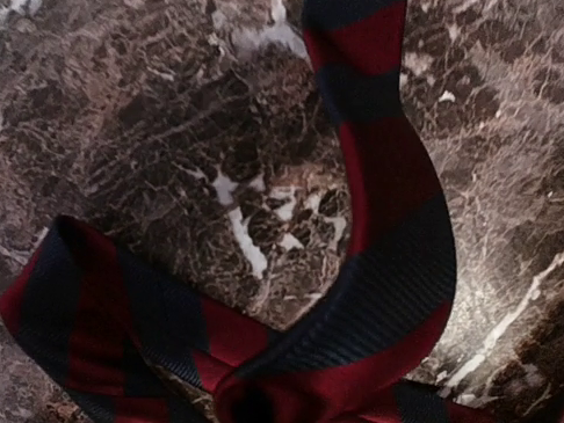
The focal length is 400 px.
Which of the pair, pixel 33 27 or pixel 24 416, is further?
pixel 24 416

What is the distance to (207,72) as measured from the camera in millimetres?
133

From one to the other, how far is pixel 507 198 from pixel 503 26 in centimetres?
6.6

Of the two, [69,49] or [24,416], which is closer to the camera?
[69,49]

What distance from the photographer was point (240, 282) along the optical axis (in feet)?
0.460

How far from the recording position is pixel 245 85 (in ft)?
0.435

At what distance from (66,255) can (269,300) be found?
7.4cm

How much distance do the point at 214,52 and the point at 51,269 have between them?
96mm

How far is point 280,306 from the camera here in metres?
0.140

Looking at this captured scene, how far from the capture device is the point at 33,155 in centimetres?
14.0

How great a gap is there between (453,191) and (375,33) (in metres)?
0.062

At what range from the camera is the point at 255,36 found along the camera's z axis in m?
0.131

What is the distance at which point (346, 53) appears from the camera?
0.124 m

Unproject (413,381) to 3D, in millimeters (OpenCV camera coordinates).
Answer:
(52, 67, 141)

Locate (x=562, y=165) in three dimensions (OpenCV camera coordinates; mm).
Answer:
(110, -17, 129)

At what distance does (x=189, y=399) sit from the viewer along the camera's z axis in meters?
0.146

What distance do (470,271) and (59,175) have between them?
0.161 m

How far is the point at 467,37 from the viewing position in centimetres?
12.6

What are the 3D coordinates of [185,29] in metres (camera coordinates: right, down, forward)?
(-0.035, -0.066, 0.131)

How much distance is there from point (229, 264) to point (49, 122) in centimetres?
9.2

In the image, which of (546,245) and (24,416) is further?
(24,416)
